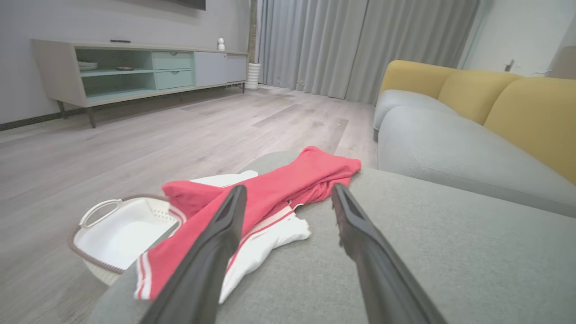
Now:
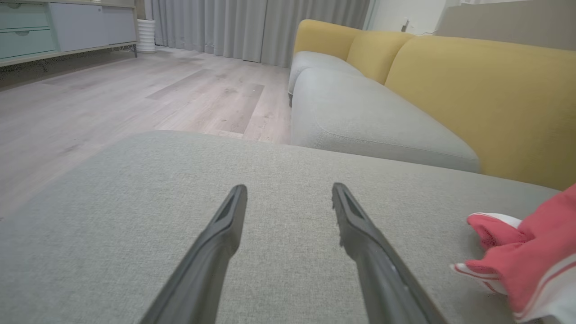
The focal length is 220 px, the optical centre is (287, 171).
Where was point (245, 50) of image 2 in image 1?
[331, 88]
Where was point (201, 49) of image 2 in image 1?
[293, 87]
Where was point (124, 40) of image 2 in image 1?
[237, 79]
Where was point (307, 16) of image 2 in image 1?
[396, 57]
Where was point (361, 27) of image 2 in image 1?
[455, 66]
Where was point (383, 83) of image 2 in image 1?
[482, 123]
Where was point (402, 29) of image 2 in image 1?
[506, 69]
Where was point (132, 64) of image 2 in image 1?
[241, 98]
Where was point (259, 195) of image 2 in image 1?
[382, 204]
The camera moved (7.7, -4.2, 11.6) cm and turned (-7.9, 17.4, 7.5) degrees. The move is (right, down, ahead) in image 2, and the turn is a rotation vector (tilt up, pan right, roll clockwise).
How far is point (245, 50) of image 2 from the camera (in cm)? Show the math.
In image 1: (331, 88)
Lens distortion: small
Corrected for the turn = (331, 88) rotated by (7.9, -17.4, -7.5) degrees = (250, 51)
Parallax in x = 250 − 245 = 5 px, too small to triangulate
Depth by eye ≈ 338.9 cm
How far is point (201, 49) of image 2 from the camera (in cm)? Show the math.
In image 1: (293, 87)
Lens distortion: small
Corrected for the turn = (293, 87) rotated by (7.9, -17.4, -7.5) degrees = (208, 49)
Parallax in x = 208 − 201 = 7 px, too small to triangulate
Depth by eye ≈ 339.9 cm
